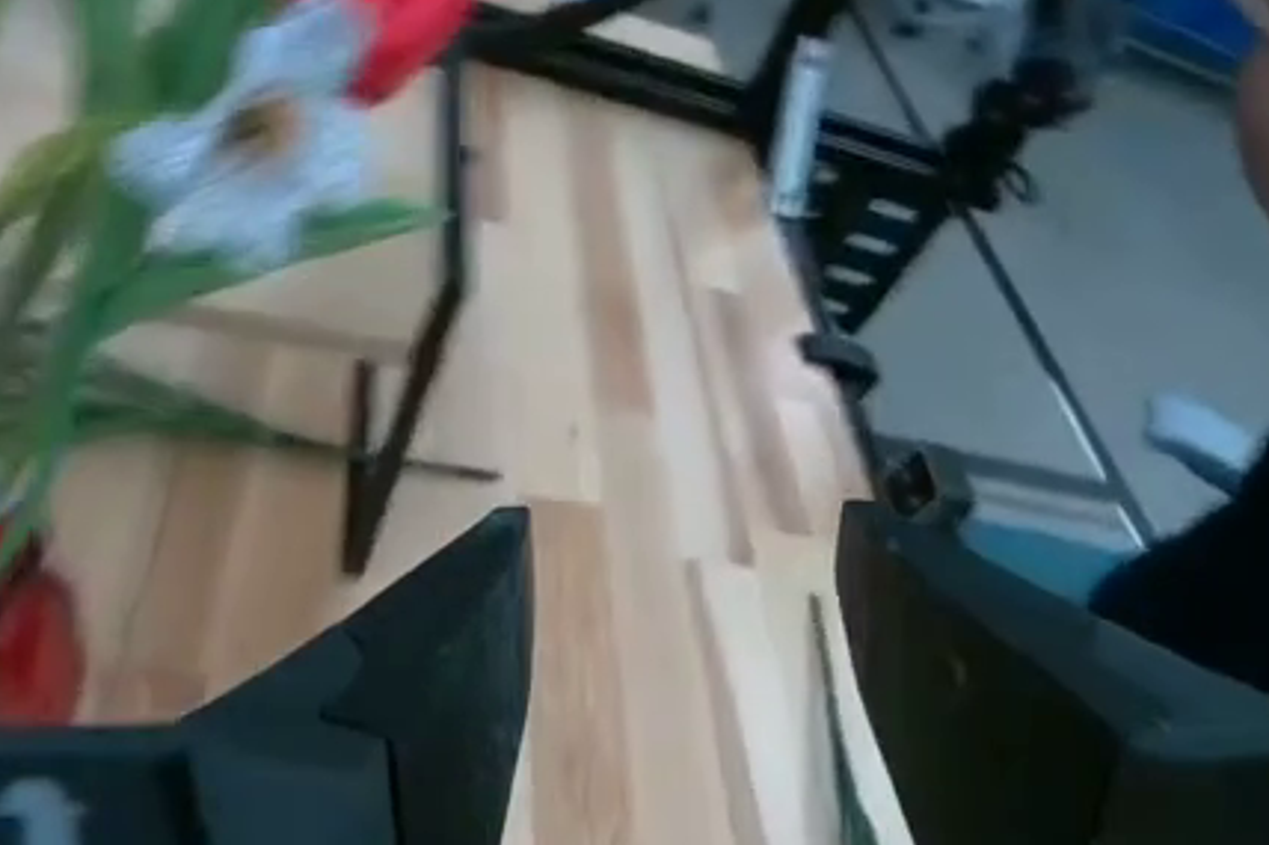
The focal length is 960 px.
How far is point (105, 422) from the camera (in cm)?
43.1
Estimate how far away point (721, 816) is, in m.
0.42
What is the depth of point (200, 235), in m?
0.24
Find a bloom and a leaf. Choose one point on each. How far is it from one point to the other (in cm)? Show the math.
Bloom: pixel (256, 161), depth ≈ 22.9 cm
Leaf: pixel (176, 280), depth ≈ 24.5 cm
Offset in the image plane ≈ 3.7 cm
Depth offset = 24.5 - 22.9 = 1.6 cm
Distance = √(offset in the image plane² + depth offset²) = √(3.7² + 1.6²) = 4.0 cm
